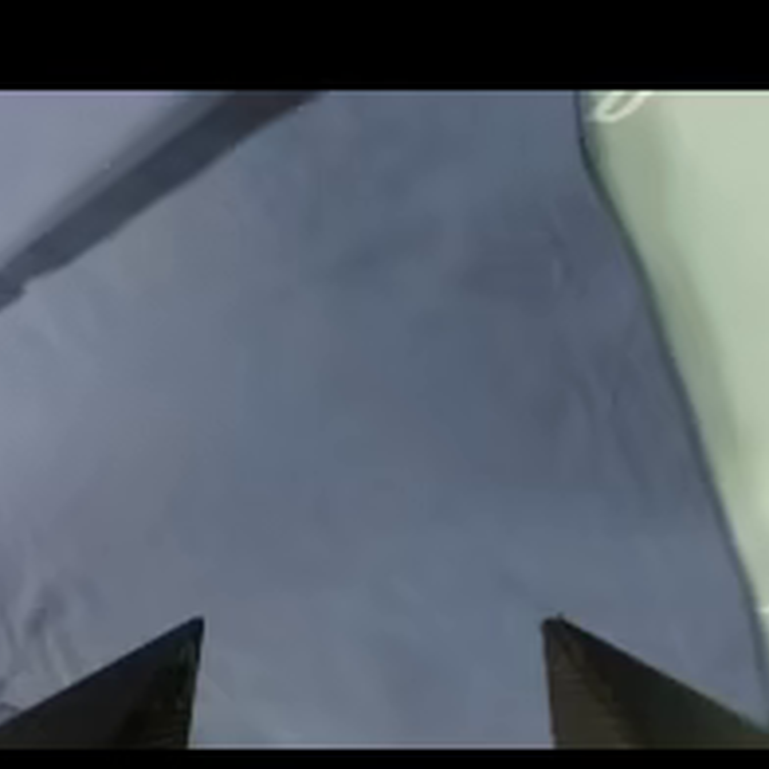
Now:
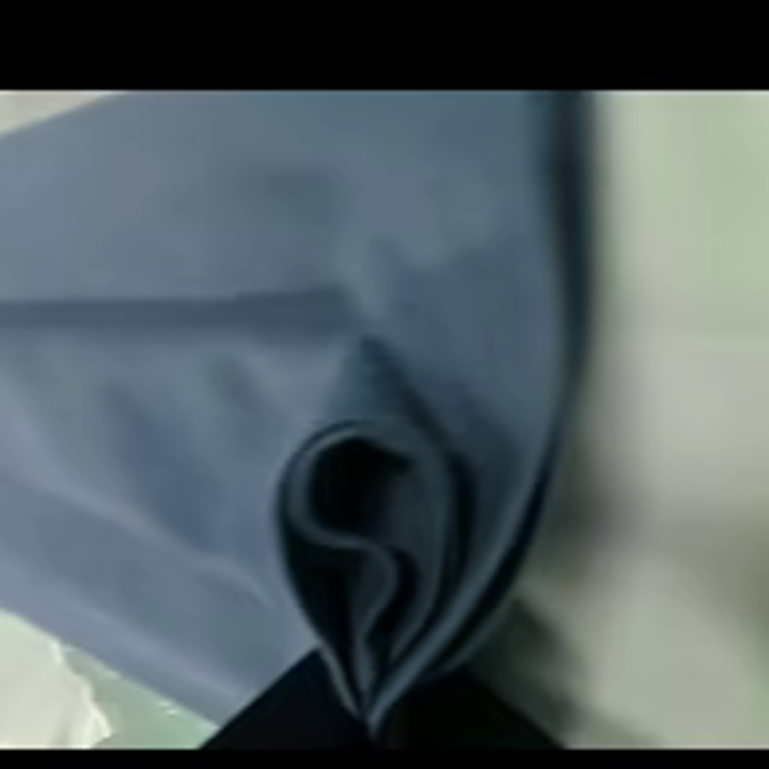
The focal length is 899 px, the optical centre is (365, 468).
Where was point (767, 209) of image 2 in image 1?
out of view
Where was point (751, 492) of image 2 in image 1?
out of view
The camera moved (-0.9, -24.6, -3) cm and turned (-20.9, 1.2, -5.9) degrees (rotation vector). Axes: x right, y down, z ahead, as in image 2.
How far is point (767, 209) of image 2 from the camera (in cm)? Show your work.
Same point in image 1: out of view, so can't triangulate
Depth by eye ≈ 11.7 cm
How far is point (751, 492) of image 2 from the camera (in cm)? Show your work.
Same point in image 1: out of view, so can't triangulate
Depth by eye ≈ 13.7 cm
